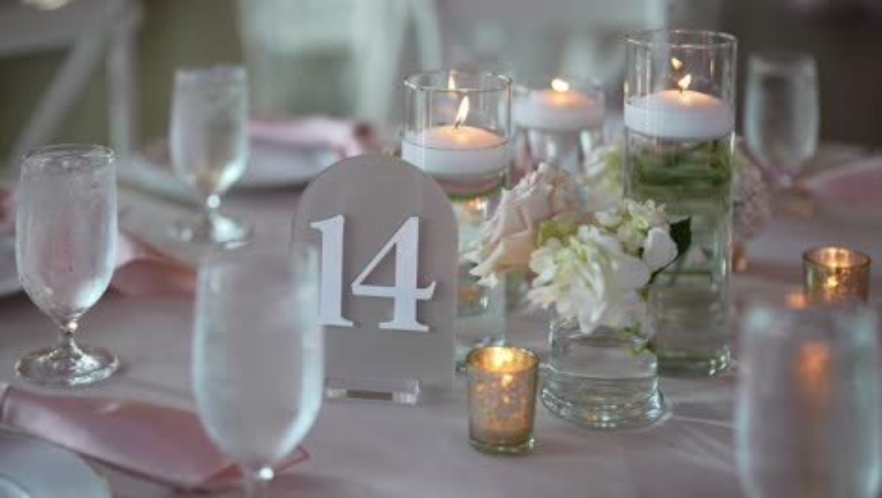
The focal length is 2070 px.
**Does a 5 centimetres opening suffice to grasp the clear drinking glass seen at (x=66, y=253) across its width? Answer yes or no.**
no

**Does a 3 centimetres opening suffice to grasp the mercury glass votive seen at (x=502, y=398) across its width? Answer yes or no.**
no

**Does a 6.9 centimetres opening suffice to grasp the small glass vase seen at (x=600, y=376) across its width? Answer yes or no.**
no

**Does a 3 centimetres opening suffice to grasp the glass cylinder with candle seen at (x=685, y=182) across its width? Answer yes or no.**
no

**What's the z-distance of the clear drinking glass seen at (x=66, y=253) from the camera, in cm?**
150.9 centimetres

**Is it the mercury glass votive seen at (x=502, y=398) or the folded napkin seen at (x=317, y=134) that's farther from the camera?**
the folded napkin

